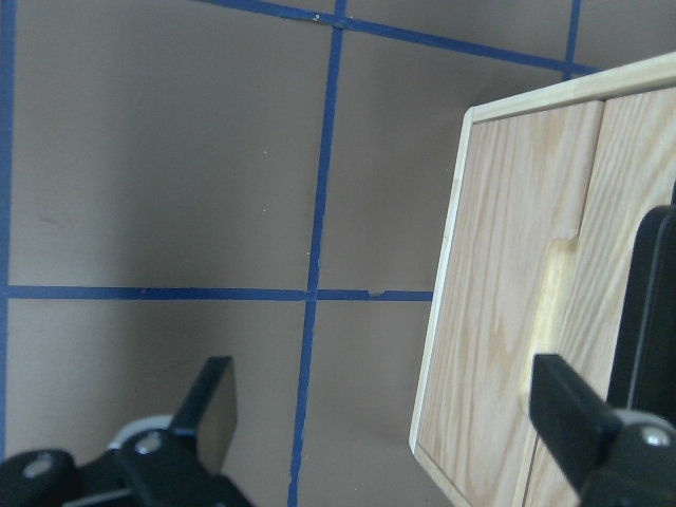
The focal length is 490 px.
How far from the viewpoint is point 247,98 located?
1.311 feet

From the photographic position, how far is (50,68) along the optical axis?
0.356 meters

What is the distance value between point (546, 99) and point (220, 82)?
9.72 inches

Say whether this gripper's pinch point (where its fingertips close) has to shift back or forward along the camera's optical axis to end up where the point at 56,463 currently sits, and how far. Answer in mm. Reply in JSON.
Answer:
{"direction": "back", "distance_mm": 65}

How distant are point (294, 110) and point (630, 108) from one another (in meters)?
0.246

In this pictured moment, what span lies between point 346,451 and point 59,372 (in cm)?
26.0

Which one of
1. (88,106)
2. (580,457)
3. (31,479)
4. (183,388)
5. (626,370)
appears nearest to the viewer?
(31,479)

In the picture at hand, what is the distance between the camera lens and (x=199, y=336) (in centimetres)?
41.5

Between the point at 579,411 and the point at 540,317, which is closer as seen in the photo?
the point at 579,411

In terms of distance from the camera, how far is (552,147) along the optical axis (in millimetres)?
337

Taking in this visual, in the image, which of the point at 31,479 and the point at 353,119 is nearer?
the point at 31,479

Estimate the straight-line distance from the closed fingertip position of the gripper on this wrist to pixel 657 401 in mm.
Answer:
152

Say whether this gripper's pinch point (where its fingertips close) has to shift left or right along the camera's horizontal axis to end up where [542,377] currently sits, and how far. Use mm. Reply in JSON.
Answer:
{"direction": "right", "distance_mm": 43}

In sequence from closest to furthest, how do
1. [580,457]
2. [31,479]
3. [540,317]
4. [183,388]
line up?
1. [31,479]
2. [580,457]
3. [540,317]
4. [183,388]

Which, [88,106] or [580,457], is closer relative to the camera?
[580,457]

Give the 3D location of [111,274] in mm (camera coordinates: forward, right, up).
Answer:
(388, -185, -18)

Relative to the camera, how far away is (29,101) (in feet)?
1.166

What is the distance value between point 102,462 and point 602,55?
55.3cm

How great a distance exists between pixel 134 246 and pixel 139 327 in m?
0.067

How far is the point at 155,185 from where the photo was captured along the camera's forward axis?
38.9 centimetres

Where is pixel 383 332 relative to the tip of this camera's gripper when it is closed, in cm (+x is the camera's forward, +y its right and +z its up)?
(30.6, 2.4, -3.7)

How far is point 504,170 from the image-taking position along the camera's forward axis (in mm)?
388

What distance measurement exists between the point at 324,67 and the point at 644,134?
24.9 cm

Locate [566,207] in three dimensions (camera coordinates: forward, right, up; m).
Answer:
(0.319, 0.142, 0.029)

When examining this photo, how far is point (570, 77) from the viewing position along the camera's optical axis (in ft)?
1.592

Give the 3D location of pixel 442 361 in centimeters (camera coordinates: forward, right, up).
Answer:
(44.7, 8.6, -9.9)

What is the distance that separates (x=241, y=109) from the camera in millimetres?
399
